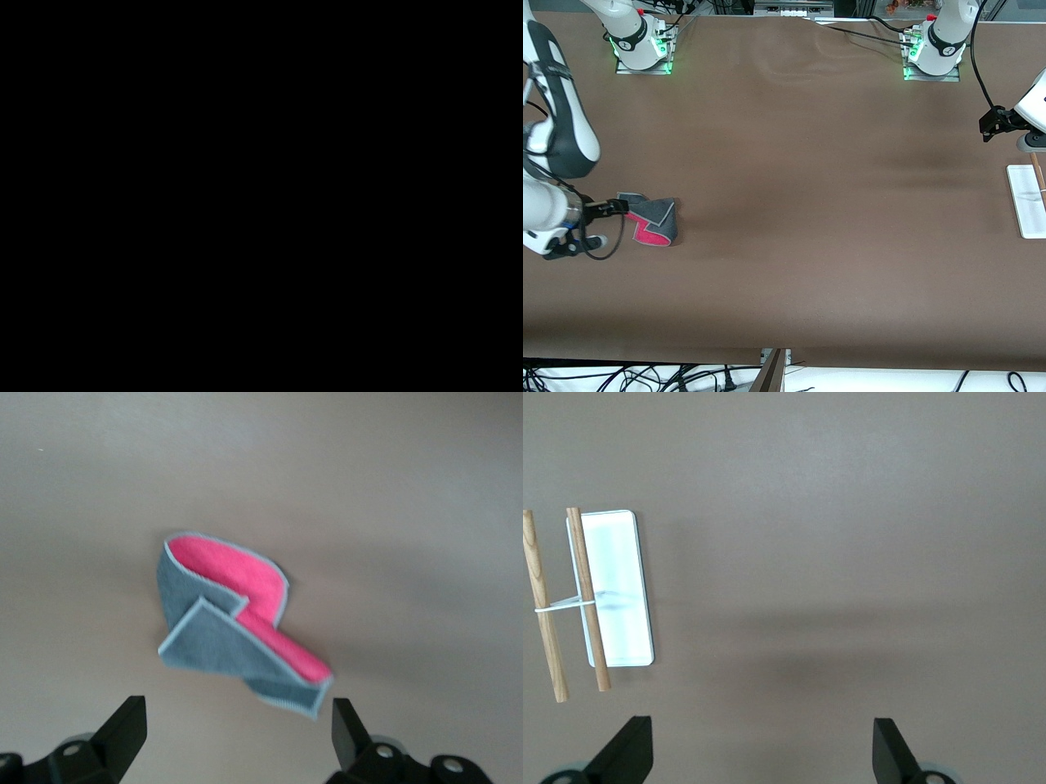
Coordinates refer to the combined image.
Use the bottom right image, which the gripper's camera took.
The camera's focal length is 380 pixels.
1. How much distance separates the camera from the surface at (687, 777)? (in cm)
62.7 cm.
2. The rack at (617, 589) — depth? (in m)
0.576 m.
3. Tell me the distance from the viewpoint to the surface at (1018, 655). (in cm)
52.9 cm.
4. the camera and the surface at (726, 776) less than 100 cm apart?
Yep.
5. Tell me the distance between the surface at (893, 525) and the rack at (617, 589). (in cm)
42.2 cm.
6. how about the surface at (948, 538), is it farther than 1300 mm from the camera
Nope.
